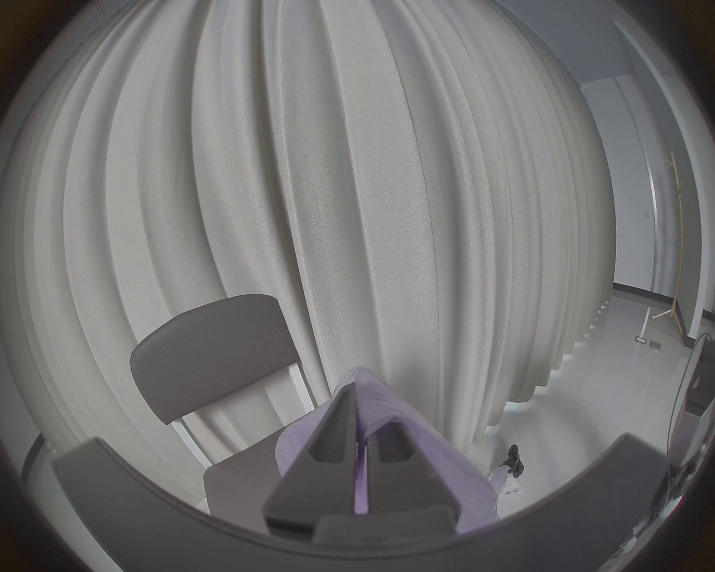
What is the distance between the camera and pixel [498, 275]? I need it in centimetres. ~44.7 cm.
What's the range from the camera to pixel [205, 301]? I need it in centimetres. ~37.9 cm.
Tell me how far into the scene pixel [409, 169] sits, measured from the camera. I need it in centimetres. ~32.2 cm.
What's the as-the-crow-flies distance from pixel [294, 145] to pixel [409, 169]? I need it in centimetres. ~20.9 cm.
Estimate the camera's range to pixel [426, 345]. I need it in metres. ~0.407 m.
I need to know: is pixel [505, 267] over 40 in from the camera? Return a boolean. False
